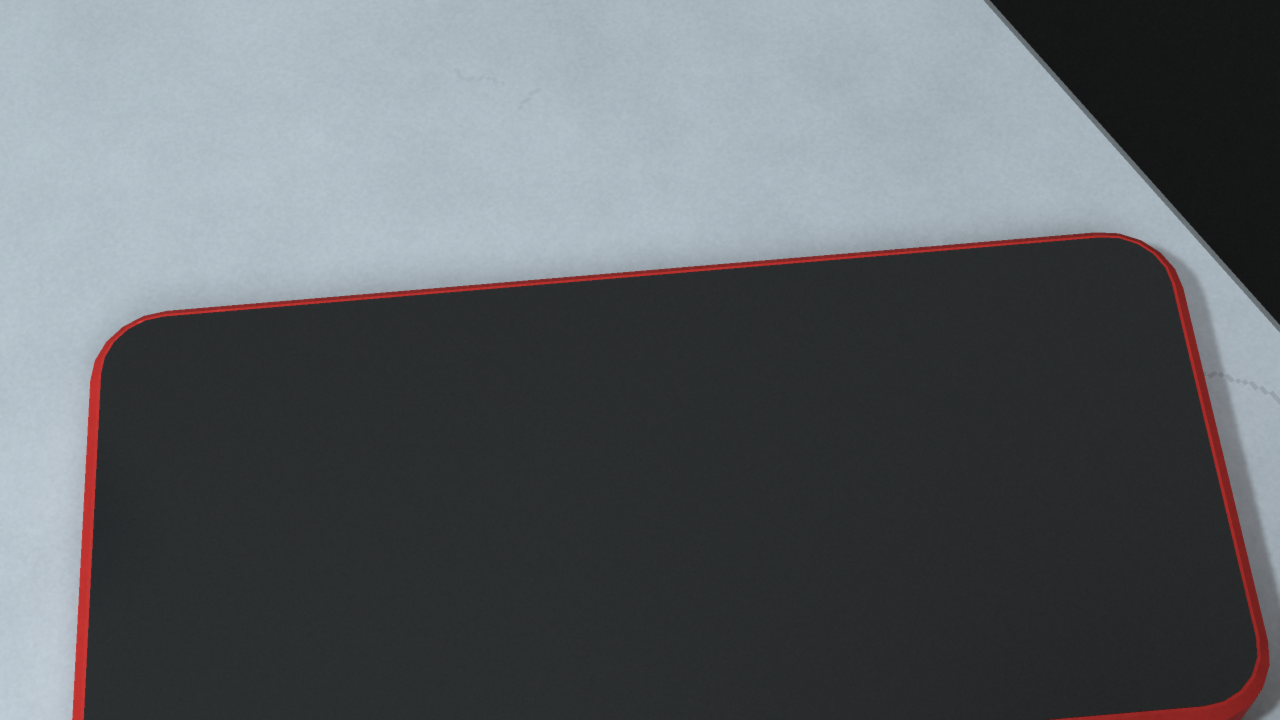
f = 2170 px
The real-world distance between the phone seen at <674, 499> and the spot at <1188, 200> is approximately 80.5 cm.
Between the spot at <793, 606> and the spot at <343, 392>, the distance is 7.2 cm.
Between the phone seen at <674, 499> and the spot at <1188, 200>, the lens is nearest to the phone seen at <674, 499>.
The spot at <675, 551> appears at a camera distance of 29.8 cm.
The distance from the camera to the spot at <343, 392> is 31.2 cm.
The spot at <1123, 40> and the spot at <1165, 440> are 76.9 cm apart.
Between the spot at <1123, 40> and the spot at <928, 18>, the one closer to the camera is the spot at <928, 18>.
